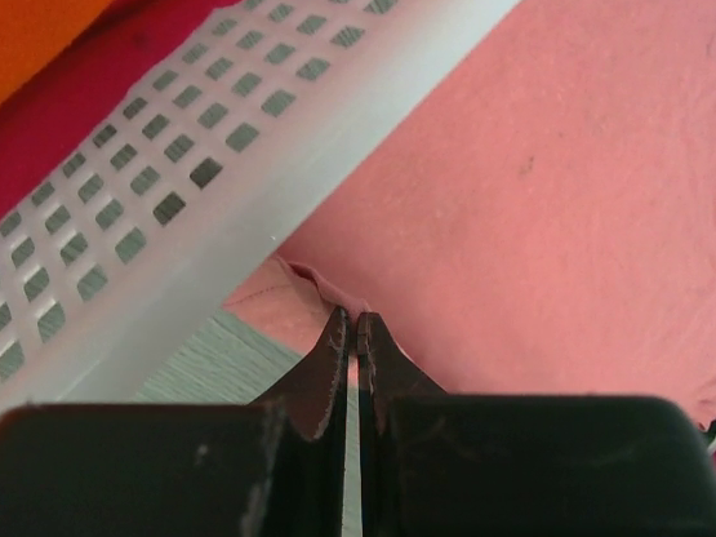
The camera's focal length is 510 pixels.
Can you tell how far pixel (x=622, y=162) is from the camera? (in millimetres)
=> about 333 mm
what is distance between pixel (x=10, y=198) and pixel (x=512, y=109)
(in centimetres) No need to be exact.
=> about 23 cm
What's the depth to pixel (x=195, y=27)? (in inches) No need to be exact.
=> about 5 in
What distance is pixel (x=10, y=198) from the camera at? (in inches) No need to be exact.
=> about 5 in
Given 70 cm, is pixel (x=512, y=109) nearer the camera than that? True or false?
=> true
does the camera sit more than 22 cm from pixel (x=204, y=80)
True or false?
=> false
